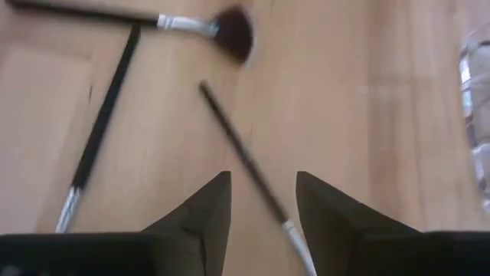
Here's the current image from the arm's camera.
- If I want the fingers aimed exactly at the fan-headed brush at [207, 27], how do I shift them without going forward?
- Left: 3.7 centimeters; up: 6.9 centimeters.
- would 2.1 centimeters of forward travel leave the gripper short of the thin brush at [245, 165]
(yes/no)
- Yes.
- How big is the sideways gap from the hand to the thin brush at [245, 165], and which way?
- Left: 0.9 centimeters.
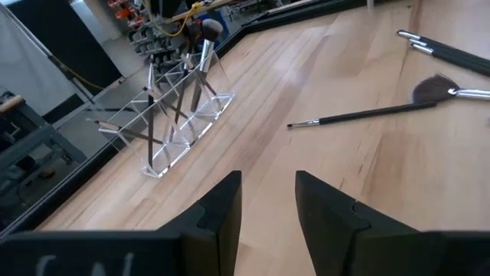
- would 41 centimeters of forward travel leave the gripper short of the holder at [176, 107]
(yes/no)
- No.
- How big is the sideways gap from the hand to the loose brushes at [360, 115], and which way?
- Right: 10.3 centimeters.
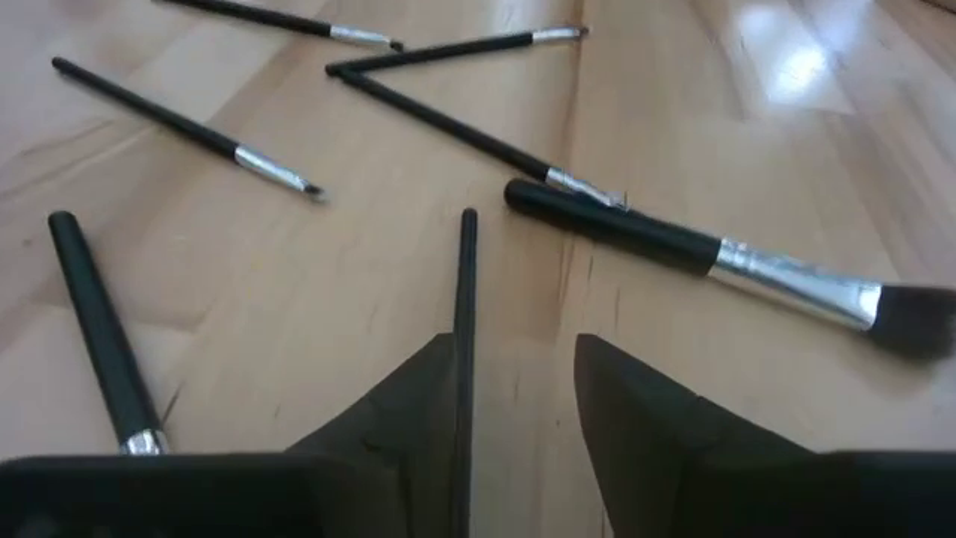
- would 8.3 centimeters of forward travel leave the gripper short of the thin makeup brush at [466, 284]
(yes/no)
- No.
- How big is the sideways gap from the hand to the thin makeup brush at [466, 284], and which way?
- Left: 1.3 centimeters.
